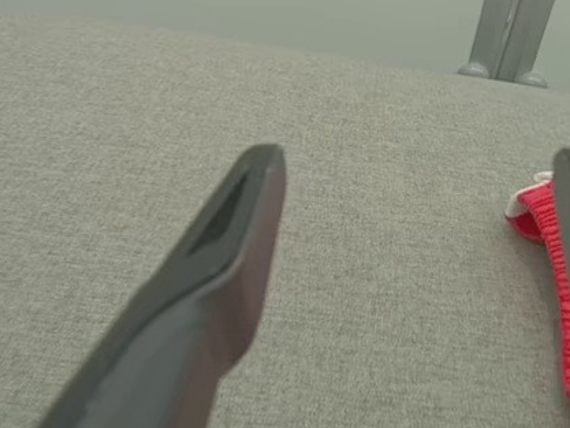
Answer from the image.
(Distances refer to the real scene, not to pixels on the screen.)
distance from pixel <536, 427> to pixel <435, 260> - 8 centimetres
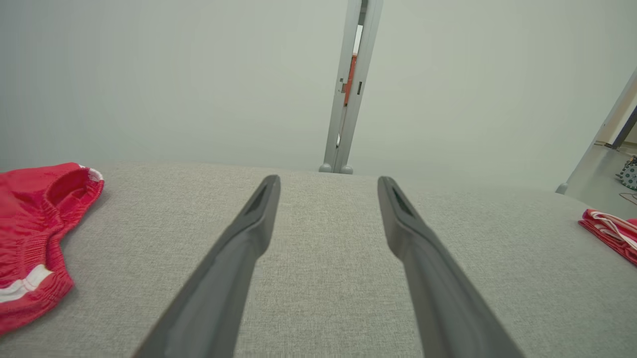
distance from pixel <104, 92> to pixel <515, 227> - 95 centimetres
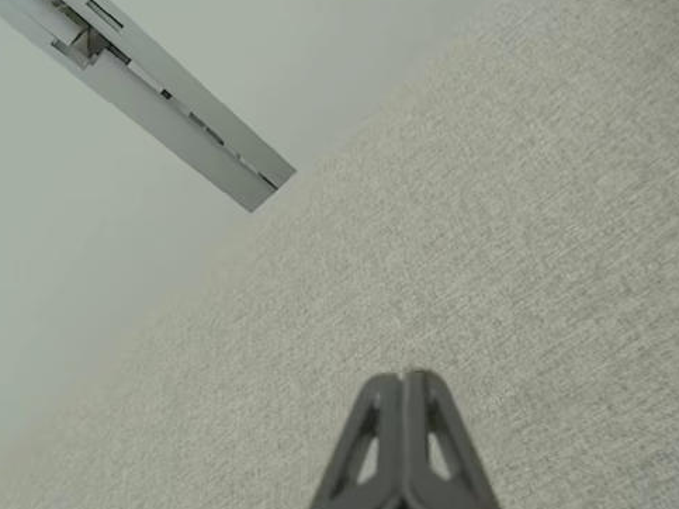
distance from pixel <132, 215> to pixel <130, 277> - 9 centimetres
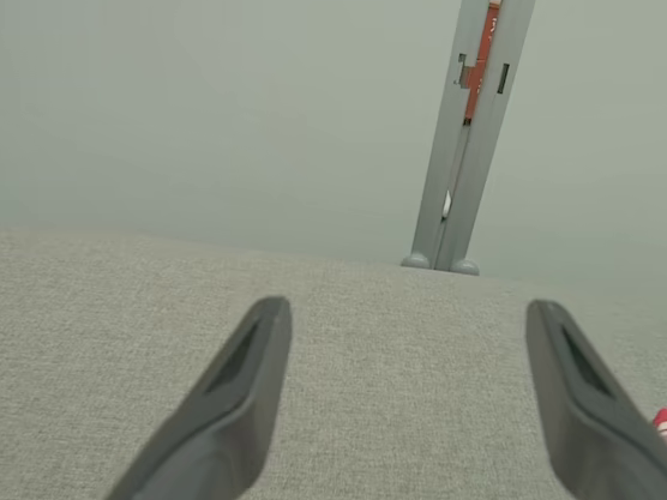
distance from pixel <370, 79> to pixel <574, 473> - 67 centimetres
